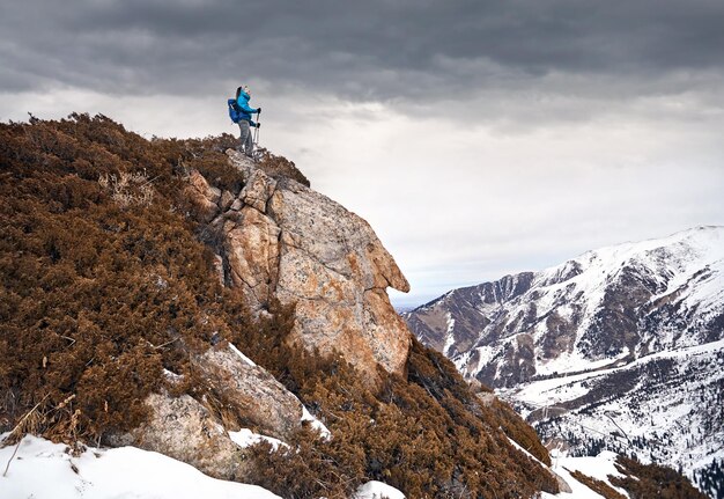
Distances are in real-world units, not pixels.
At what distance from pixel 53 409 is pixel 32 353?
129cm

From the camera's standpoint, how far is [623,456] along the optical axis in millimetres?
41375

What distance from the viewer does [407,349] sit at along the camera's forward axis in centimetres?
1645

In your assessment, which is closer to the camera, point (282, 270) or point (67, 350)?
point (67, 350)

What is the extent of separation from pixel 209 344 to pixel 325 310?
4940 millimetres

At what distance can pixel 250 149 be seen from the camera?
2050 cm

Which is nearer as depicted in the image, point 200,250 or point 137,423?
point 137,423

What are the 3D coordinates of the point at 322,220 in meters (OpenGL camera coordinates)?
(-1.55, 1.12, -16.89)

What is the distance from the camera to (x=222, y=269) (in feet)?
46.7

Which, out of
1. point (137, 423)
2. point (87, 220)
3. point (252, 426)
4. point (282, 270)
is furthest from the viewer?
point (282, 270)

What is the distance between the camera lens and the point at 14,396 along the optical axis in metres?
7.76

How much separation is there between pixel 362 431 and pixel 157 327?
5.79 metres

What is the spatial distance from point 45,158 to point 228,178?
5803 millimetres

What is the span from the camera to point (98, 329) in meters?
9.06

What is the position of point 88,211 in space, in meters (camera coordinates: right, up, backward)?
(-7.84, 1.09, -12.48)

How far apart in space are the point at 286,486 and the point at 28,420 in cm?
490

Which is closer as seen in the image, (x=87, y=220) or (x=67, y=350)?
(x=67, y=350)

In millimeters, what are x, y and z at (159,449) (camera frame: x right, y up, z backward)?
(-3874, -3819, -8305)

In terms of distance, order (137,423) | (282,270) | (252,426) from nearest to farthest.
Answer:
1. (137,423)
2. (252,426)
3. (282,270)

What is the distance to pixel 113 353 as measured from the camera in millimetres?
9031

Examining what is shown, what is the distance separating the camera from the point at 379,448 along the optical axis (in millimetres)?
11391

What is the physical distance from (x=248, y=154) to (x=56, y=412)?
1435 centimetres

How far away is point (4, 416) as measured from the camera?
7461 mm
